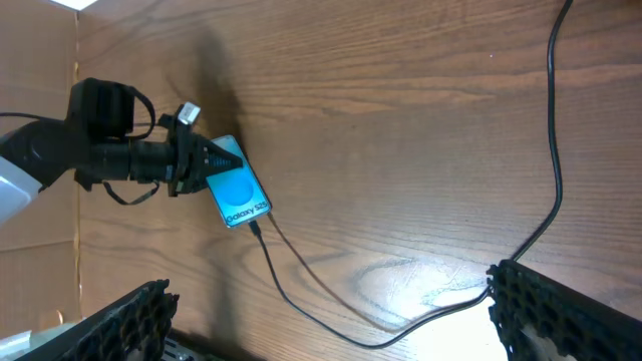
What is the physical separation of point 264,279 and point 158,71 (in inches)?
18.27

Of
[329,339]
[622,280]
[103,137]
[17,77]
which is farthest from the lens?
[17,77]

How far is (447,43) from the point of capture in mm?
360

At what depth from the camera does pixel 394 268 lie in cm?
39.7

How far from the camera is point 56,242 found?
0.83 m

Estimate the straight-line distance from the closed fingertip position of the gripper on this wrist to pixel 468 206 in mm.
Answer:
304

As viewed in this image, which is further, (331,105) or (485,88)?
(331,105)

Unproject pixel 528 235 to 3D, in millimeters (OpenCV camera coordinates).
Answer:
(210, 56, 322)

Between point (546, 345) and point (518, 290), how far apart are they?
0.60 inches

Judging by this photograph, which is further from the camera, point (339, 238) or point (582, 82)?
point (339, 238)

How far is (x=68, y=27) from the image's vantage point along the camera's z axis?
0.84 meters

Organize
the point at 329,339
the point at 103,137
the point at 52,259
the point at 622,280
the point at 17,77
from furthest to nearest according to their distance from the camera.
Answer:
1. the point at 52,259
2. the point at 17,77
3. the point at 329,339
4. the point at 103,137
5. the point at 622,280

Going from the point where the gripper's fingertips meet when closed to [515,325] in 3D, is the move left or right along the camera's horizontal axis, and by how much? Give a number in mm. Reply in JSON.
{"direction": "right", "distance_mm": 48}

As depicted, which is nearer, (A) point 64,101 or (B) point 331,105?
(B) point 331,105

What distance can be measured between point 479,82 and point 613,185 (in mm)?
152

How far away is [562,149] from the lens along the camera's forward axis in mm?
307

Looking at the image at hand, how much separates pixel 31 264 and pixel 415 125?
0.95m

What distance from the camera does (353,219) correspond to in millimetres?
425

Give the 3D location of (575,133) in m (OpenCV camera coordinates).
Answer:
(0.240, -0.042, 0.301)

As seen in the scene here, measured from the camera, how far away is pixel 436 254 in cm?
36.9

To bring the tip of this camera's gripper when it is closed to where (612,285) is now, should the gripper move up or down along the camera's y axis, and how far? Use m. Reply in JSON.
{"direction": "down", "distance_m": 0.060}

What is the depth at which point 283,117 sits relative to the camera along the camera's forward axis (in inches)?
19.06

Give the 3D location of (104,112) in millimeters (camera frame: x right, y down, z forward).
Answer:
(-268, -83, 406)

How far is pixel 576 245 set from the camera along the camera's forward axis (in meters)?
0.30

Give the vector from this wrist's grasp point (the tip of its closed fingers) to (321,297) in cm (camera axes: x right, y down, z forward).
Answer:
(0.5, 13.0, 35.9)

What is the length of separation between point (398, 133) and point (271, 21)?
0.27m

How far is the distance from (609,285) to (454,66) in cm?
25.4
